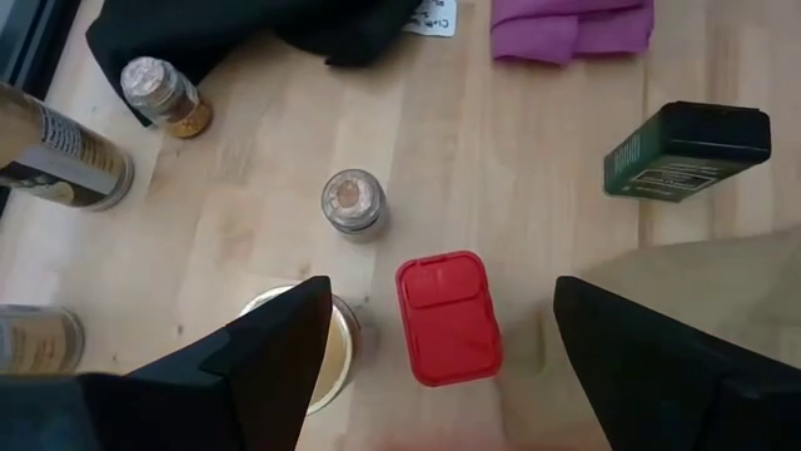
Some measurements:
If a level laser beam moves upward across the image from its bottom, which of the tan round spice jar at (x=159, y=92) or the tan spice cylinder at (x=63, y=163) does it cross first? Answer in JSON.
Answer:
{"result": "the tan spice cylinder"}
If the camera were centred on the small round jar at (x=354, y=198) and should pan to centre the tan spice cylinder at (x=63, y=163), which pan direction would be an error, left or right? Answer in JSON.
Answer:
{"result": "right"}
